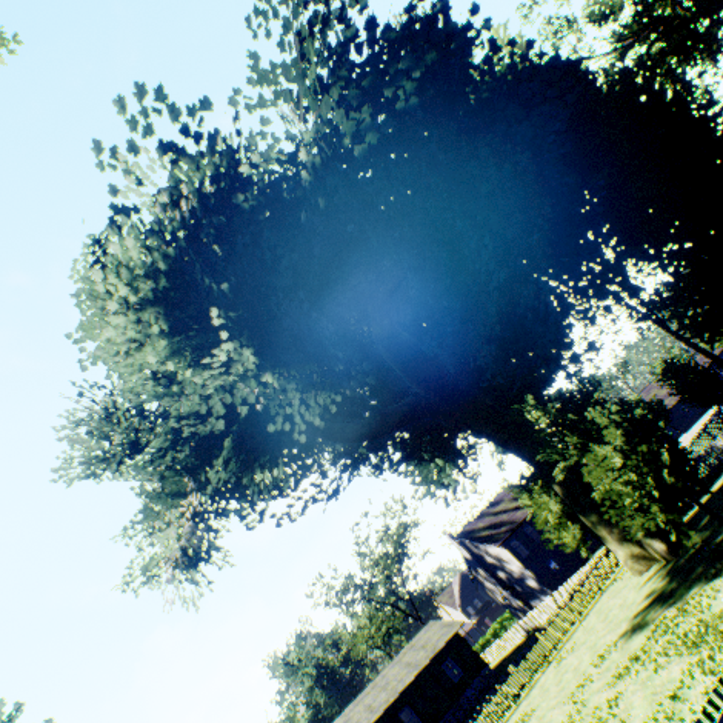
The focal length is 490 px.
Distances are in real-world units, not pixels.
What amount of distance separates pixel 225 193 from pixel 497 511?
4870cm

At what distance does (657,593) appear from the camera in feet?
64.5

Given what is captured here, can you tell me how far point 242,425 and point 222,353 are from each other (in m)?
6.30

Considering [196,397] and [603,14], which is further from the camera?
[603,14]

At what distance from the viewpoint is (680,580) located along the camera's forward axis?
18.7 m

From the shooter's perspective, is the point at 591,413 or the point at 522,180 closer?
the point at 591,413

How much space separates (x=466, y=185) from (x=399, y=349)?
7.83 metres

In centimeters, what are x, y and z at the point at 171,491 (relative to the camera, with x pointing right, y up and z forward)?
(-1159, -789, 2913)

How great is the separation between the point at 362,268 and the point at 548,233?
8.89m

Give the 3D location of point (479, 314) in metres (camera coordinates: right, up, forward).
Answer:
(5.13, 2.04, 22.02)

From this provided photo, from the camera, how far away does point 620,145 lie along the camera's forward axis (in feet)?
81.7

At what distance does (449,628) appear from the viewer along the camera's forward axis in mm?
41267

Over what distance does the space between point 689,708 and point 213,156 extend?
25335 millimetres

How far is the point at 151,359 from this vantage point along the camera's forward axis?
63.2 feet

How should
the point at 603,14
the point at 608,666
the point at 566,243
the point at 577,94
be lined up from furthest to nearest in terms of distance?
the point at 603,14 > the point at 577,94 > the point at 566,243 > the point at 608,666

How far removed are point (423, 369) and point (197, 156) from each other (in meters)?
14.8

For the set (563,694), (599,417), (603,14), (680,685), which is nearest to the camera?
(680,685)

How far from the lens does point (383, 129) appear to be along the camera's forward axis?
53.7ft

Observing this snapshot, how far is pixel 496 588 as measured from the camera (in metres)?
56.8

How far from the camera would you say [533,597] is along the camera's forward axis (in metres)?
52.0

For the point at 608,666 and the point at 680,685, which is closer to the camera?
the point at 680,685

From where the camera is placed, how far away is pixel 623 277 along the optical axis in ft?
107

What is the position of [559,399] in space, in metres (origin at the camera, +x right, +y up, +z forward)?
(6.45, -1.26, 16.38)
